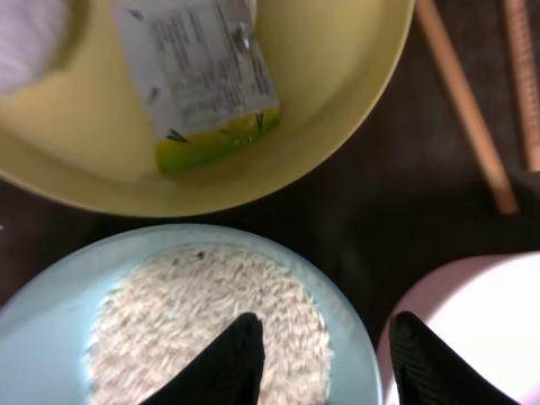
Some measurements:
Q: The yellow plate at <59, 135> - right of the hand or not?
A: nope
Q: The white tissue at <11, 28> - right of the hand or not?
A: nope
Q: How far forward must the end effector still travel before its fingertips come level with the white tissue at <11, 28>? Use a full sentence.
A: The white tissue at <11, 28> lies ahead of the gripper tips, along the gripper axis, by 0.058 m.
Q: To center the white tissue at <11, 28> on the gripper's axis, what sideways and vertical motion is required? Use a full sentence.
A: To line the gripper up with the white tissue at <11, 28> in its own frame, it should move 0.099 m to the left and 0.071 m up.
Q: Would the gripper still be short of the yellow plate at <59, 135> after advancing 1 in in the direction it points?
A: yep
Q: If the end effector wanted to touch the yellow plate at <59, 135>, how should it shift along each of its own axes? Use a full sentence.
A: The hand-frame displacement from the fingertips to the yellow plate at <59, 135> is 0.097 m to the left, 0.036 m up and 0.060 m forward.
